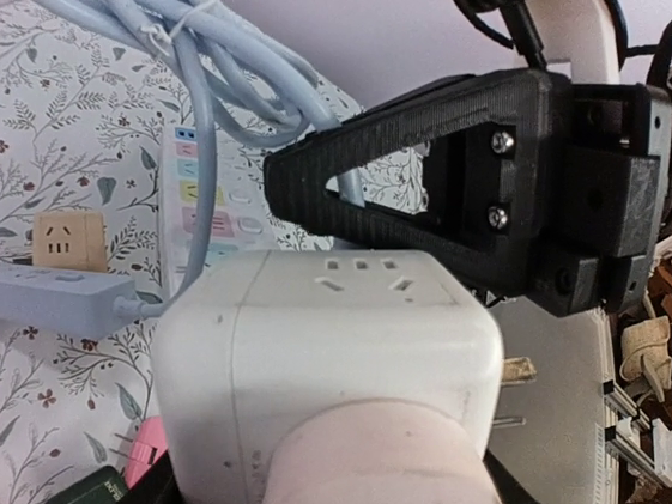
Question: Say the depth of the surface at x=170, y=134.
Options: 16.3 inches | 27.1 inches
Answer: 16.3 inches

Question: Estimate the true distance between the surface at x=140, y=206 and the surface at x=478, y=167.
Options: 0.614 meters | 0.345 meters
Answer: 0.345 meters

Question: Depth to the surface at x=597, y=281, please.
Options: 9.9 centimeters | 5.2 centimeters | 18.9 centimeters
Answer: 9.9 centimeters

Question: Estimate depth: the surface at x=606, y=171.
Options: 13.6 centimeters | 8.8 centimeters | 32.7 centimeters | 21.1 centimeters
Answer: 8.8 centimeters

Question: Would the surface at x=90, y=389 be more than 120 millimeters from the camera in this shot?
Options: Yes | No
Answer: Yes

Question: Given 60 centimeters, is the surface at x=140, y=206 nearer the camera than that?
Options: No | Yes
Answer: Yes

